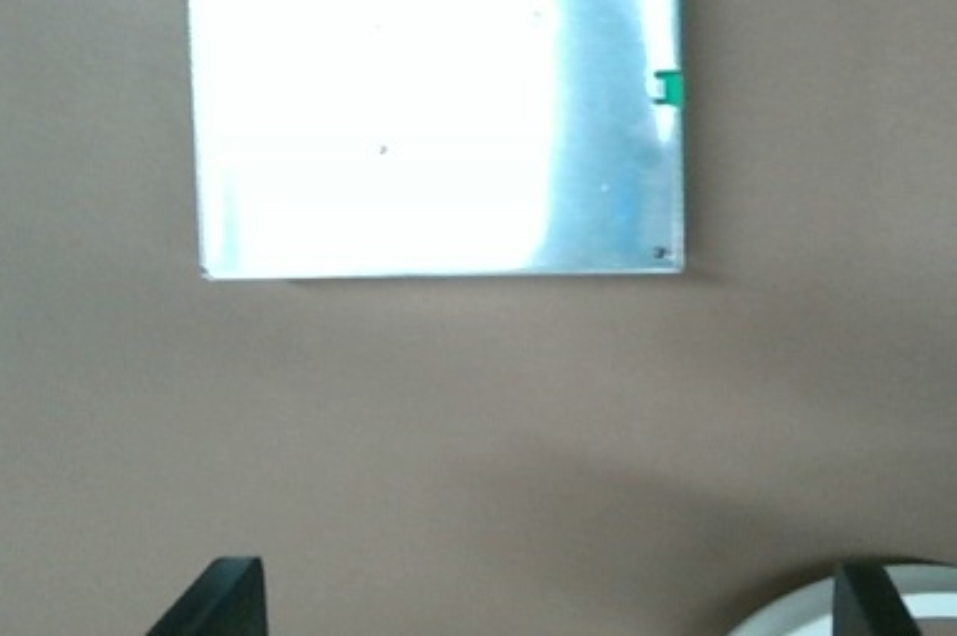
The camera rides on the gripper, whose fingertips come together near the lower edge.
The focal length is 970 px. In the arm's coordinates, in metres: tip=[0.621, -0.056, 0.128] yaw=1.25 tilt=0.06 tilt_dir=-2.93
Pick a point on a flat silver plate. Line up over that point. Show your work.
Flat silver plate: pixel (428, 90)
Spot straight below the gripper: (590, 433)
Offset right in the image ≈ -0.038 m
Offset up in the image ≈ 0.101 m
Image right, in the arm's axes = (cos(yaw), sin(yaw)) = (cos(1.25), sin(1.25)) = (0.315, 0.949)
Image up, in the arm's axes = (-sin(yaw), cos(yaw)) = (-0.949, 0.315)
Move = offset right * image right + offset up * image up = -0.038 * (0.315, 0.949) + 0.101 * (-0.949, 0.315) = (-0.108, -0.004) m
Goal = tip + move = (0.621, -0.056) + (-0.108, -0.004) = (0.513, -0.060) m
Length of the move = sqrt((-0.108)^2 + (-0.004)^2) = 0.108 m
Lined up already (within 0.02 m)? 0.108 >= 0.02, so no
